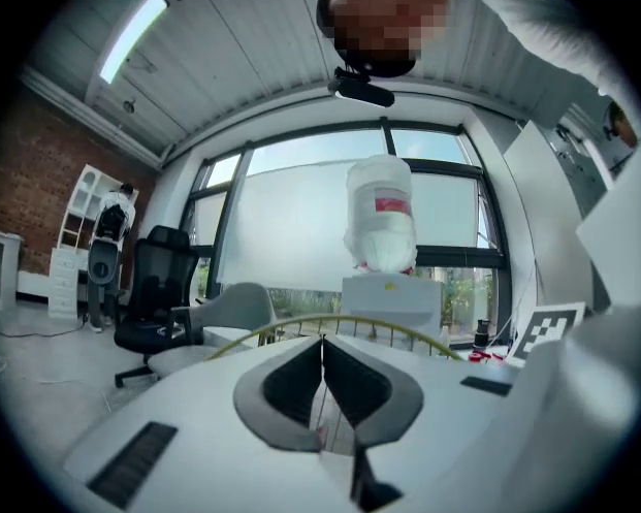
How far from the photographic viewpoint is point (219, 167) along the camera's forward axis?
190.3 centimetres

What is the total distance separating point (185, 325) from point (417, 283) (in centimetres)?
99.1

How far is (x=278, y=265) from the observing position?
4.191 ft

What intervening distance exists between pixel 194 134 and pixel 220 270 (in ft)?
6.99

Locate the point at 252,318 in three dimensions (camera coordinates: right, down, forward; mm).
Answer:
(-342, 312, 713)

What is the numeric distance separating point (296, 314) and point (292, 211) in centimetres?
89.0

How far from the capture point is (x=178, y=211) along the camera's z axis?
1.64m

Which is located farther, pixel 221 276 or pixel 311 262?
pixel 221 276

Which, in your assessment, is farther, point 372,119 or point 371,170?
point 372,119

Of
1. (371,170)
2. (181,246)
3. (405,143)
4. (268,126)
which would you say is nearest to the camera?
(371,170)

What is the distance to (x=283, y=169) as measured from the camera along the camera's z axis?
1.50 meters

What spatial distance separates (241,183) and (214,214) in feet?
1.73

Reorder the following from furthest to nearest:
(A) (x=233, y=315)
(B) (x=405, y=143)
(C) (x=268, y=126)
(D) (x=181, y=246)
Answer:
(C) (x=268, y=126) → (B) (x=405, y=143) → (D) (x=181, y=246) → (A) (x=233, y=315)

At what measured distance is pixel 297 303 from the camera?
1.20 m

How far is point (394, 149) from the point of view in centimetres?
114.6

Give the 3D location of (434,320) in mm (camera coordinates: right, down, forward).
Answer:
(321, 180, 365)

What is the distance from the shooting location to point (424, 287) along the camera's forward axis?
0.39m

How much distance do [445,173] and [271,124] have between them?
1.88 m

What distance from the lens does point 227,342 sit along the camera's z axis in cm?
80.2

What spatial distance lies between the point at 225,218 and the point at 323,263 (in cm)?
116.0

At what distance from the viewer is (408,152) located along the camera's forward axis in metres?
1.22

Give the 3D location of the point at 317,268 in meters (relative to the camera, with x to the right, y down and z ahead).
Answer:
(-0.024, 0.096, 1.190)
